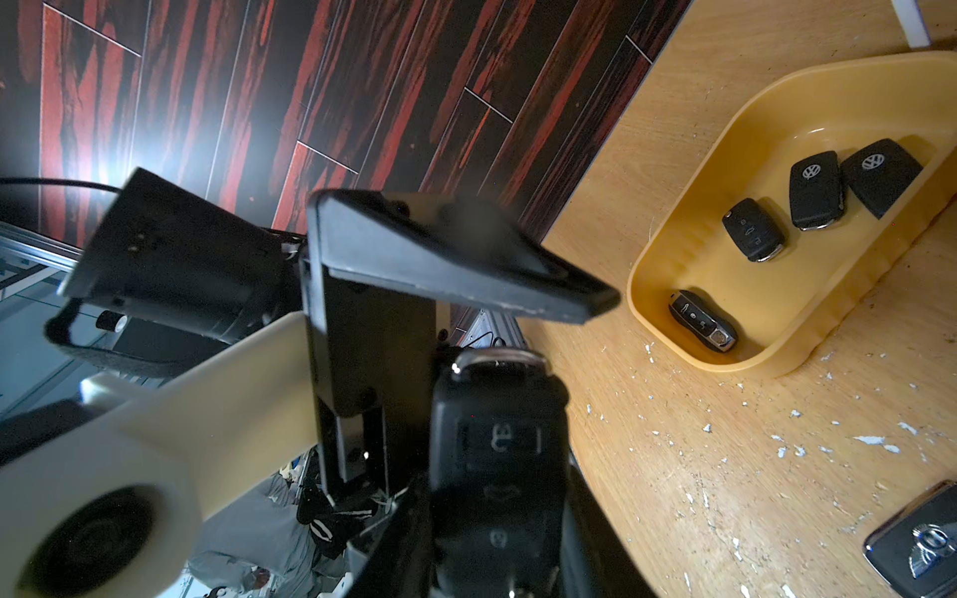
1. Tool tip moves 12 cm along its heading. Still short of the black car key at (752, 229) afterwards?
yes
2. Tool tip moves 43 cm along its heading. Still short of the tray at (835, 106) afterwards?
no
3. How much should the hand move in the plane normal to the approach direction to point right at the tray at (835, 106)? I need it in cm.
right 30.3 and up 9.6
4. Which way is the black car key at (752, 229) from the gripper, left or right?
right
